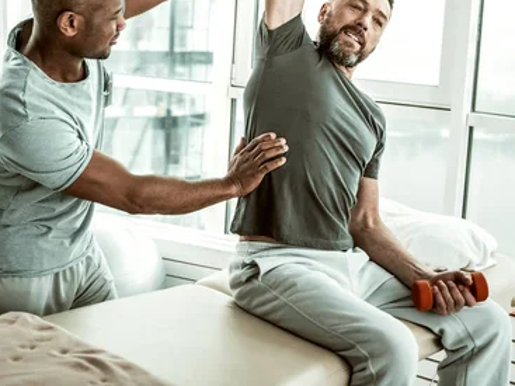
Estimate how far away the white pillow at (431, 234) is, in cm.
239.5
